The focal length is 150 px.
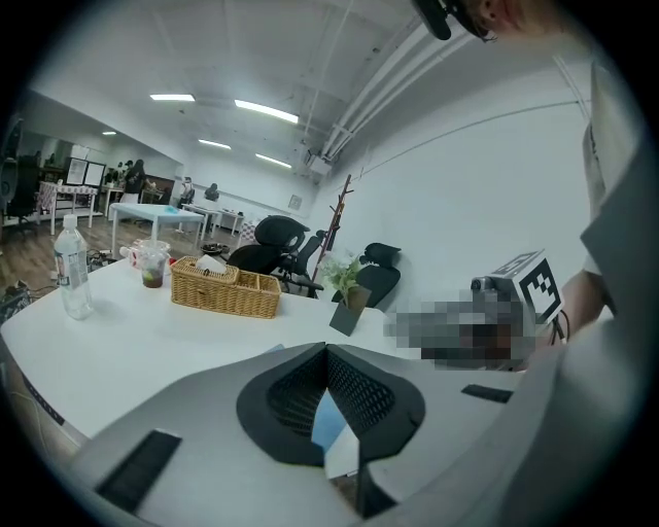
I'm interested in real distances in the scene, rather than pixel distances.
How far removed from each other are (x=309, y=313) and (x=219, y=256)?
3119 mm

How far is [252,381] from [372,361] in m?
0.060

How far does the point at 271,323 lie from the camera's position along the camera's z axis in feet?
1.329

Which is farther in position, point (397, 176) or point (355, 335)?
point (397, 176)

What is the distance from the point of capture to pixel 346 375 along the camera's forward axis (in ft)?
0.242

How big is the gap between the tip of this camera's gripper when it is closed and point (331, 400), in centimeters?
23.4

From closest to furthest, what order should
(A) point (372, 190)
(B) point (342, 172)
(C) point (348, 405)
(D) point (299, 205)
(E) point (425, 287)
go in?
(C) point (348, 405) < (E) point (425, 287) < (A) point (372, 190) < (B) point (342, 172) < (D) point (299, 205)

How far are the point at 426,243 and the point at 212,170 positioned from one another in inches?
264.51

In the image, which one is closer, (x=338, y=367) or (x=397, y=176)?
(x=338, y=367)

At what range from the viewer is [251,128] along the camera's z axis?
3377 mm

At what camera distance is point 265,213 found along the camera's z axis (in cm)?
533.1

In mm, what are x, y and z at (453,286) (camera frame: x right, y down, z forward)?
(651, 124, 664)

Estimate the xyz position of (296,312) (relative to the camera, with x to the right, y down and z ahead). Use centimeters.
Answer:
(-10.8, 17.2, 51.3)

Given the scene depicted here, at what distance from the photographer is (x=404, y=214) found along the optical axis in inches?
45.93

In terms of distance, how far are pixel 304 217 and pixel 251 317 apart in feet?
17.740

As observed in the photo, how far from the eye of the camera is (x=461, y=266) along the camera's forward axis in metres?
0.648

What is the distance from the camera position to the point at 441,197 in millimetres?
852

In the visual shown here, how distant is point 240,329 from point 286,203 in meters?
5.644

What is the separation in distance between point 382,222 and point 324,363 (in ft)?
4.916

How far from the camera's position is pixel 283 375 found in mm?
58

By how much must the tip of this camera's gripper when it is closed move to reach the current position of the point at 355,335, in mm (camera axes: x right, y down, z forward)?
(89, 195, 386)

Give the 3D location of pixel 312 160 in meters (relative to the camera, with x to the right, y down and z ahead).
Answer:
(-0.402, -2.785, 3.723)

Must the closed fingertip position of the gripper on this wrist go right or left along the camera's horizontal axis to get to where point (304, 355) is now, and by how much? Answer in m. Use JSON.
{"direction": "left", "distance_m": 0.022}

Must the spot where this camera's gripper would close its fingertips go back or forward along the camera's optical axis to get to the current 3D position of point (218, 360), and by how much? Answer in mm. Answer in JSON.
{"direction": "forward", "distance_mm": 117}

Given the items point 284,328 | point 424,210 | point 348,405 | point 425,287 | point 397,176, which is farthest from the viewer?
point 397,176

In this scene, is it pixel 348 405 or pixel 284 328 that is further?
pixel 284 328

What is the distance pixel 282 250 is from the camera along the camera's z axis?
2.298 feet
